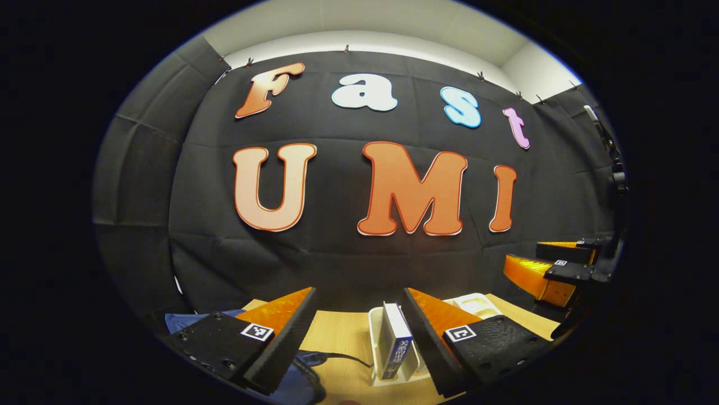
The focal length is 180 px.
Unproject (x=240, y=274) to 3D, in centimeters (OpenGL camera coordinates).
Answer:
(-49.7, -32.5, -58.7)

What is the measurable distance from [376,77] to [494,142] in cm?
58.4

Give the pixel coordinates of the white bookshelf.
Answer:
(375,360)

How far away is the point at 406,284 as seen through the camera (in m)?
0.59

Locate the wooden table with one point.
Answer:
[337,343]

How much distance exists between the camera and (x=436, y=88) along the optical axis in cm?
55.9

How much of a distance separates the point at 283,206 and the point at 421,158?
48.1cm

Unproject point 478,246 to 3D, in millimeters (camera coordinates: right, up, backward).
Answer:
(472, -178, -576)

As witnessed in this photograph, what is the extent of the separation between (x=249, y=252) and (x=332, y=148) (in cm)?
52.4

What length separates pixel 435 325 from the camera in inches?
2.93

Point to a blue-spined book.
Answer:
(394, 340)

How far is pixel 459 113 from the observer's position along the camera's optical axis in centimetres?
56.1

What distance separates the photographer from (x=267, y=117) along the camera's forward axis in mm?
539

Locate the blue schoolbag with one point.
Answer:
(292, 377)

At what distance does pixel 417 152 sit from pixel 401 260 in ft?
1.35

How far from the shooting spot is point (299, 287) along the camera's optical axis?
1.970 feet

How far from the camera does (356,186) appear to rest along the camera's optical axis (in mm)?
550

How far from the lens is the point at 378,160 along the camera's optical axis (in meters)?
0.54
